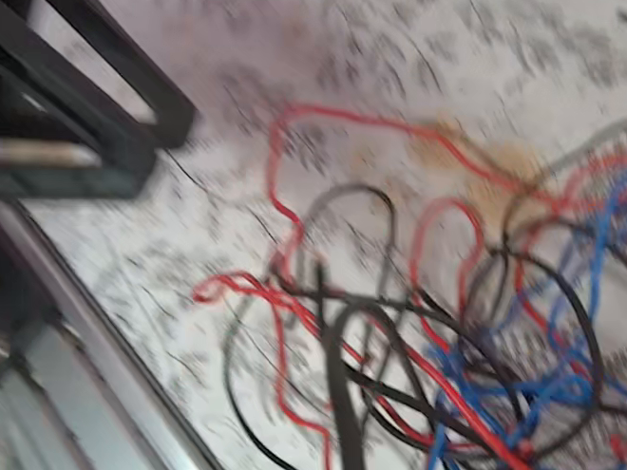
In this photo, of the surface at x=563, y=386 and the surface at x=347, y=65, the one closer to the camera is the surface at x=563, y=386.
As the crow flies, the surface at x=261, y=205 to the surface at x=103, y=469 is 147mm.
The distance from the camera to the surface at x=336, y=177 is 333mm.
